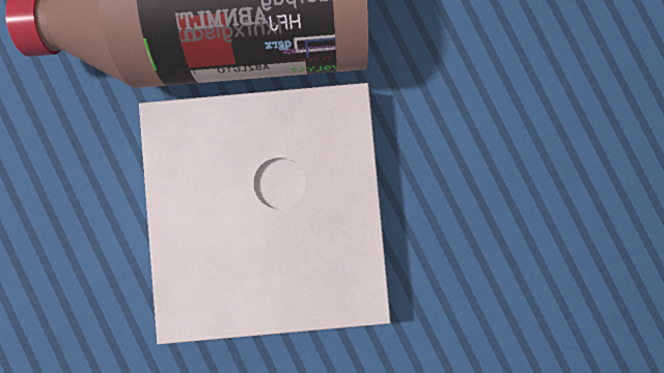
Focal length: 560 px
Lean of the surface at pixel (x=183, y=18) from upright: 66 deg
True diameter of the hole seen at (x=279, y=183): 0.03 m
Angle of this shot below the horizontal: 88 deg
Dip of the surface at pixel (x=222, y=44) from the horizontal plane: 45 deg
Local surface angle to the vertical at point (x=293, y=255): 90 deg
